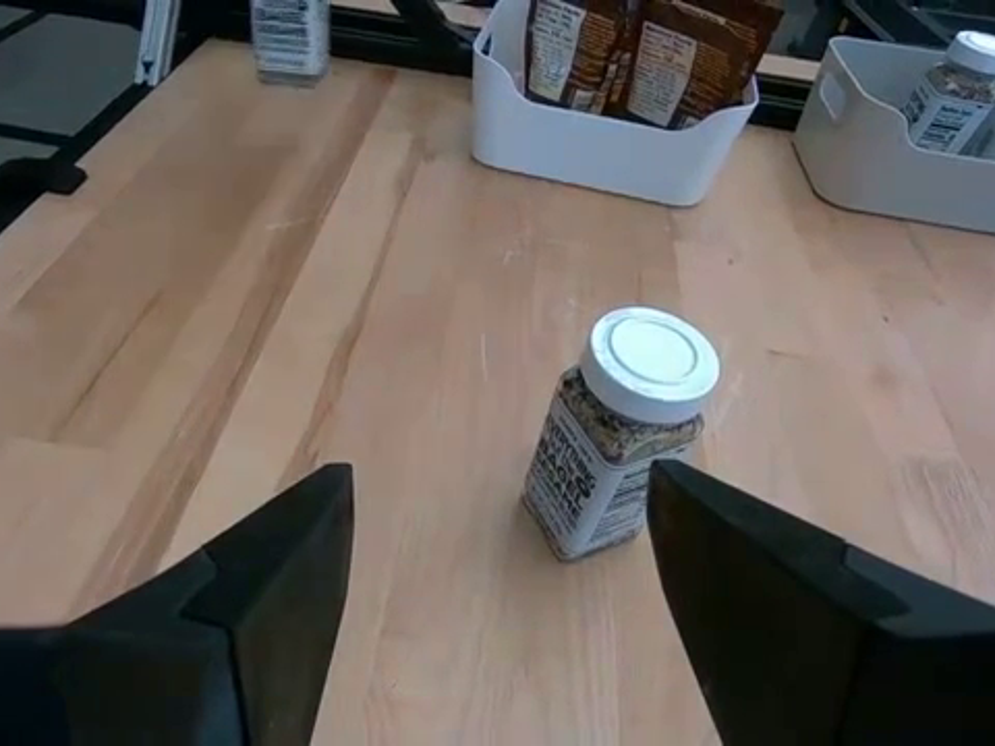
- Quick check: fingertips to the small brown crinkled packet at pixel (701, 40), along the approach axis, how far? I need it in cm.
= 38.6
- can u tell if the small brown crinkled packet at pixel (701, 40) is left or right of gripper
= right
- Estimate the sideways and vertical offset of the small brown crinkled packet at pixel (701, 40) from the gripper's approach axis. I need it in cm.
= right 16.4, then up 10.8
